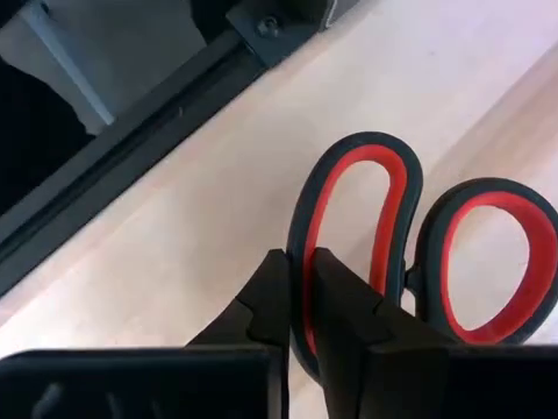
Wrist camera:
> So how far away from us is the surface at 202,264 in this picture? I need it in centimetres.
13.3 cm.
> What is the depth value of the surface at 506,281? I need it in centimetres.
14.9 cm.
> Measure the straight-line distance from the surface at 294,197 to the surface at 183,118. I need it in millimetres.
48 mm.
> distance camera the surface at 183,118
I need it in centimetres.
12.9 cm.
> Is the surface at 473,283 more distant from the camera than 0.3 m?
Nope.
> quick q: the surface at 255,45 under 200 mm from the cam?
Yep.
